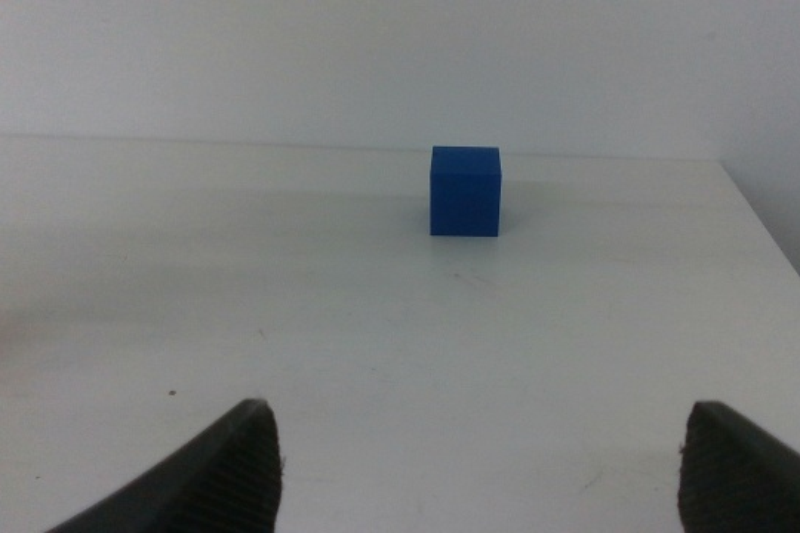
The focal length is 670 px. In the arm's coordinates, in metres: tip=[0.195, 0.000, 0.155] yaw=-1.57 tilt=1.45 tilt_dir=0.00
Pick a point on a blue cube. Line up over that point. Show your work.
Blue cube: pixel (464, 190)
Where the gripper would land: below the image
Offset right in the image ≈ 0.004 m
Offset up in the image ≈ 0.356 m
Image right, in the arm's axes = (cos(yaw), sin(yaw)) = (cos(-1.57), sin(-1.57)) = (0.001, -1.000)
Image up, in the arm's axes = (-sin(yaw), cos(yaw)) = (1.000, 0.001)
Move = offset right × image right + offset up × image up = 0.004 × (0.001, -1.000) + 0.356 × (1.000, 0.001) = (0.356, -0.004) m
New position = tip + move = (0.195, 0.000) + (0.356, -0.004) = (0.551, -0.004) m
Distance to move = √(0.356² + (-0.004)²) = 0.356 m
Lined up before moving (within 0.02 m)? 0.356 ≥ 0.02, so no
